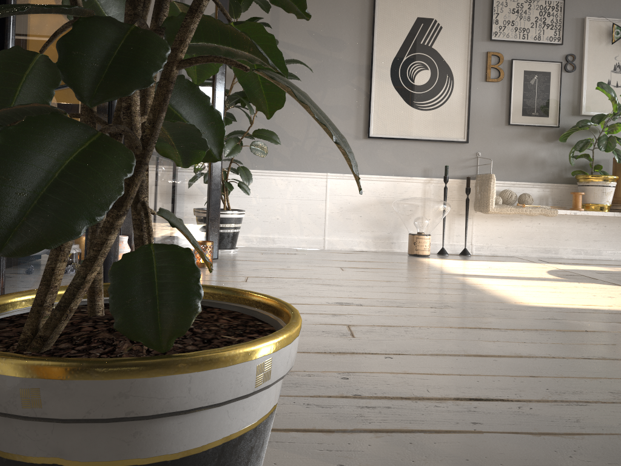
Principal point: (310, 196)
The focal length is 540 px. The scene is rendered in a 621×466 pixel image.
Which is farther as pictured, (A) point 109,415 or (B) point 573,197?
(B) point 573,197

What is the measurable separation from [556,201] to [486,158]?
2.46 feet

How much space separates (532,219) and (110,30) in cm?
435

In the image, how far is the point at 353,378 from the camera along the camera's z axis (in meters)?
1.25

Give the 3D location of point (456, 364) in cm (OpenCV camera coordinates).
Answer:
(38, 44, 140)

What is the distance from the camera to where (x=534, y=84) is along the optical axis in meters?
4.30

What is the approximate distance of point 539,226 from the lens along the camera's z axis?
433 centimetres

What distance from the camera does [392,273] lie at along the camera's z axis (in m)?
3.03

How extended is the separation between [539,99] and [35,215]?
4.51m

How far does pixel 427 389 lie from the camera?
3.94 feet

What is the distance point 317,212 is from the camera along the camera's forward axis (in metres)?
4.22

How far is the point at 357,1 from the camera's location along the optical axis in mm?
4231

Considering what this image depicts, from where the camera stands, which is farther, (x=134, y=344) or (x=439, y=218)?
(x=439, y=218)

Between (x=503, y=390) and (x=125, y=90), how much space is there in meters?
1.12

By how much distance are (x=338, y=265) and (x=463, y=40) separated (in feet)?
7.21

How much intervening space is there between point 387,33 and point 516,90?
44.7 inches

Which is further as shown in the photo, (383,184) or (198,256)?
(383,184)

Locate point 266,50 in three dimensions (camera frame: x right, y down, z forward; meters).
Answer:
(-0.06, -0.18, 0.68)

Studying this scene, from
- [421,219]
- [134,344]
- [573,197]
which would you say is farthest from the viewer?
[573,197]

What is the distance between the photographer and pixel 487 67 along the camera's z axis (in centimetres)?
429

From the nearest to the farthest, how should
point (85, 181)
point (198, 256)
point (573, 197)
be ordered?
point (85, 181) < point (198, 256) < point (573, 197)

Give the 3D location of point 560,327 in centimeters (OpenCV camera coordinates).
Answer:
(87, 45, 186)

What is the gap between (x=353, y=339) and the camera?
159 centimetres
